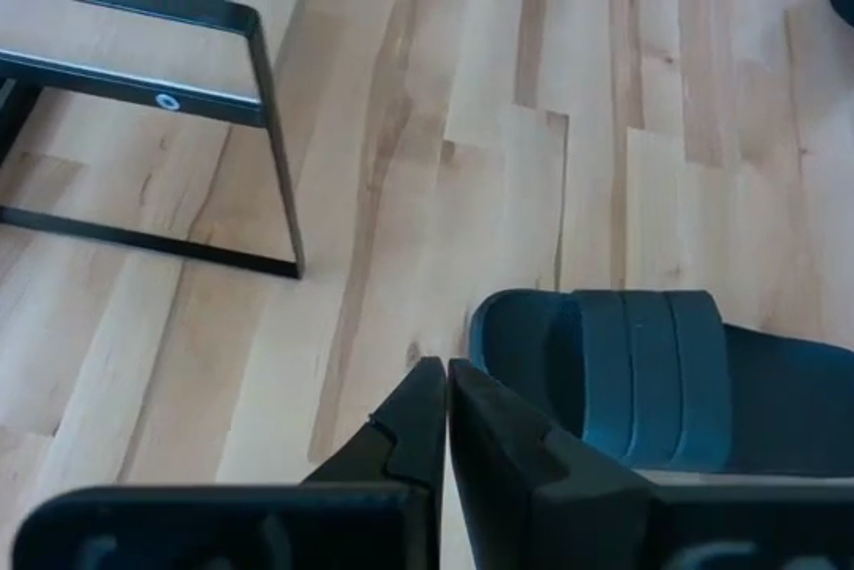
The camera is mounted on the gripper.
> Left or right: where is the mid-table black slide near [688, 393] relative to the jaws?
The mid-table black slide near [688, 393]? right.
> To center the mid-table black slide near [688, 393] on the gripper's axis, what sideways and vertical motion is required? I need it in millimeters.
Move 126 mm right and 73 mm down.
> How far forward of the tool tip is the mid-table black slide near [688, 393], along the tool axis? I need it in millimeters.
Around 114 mm forward.
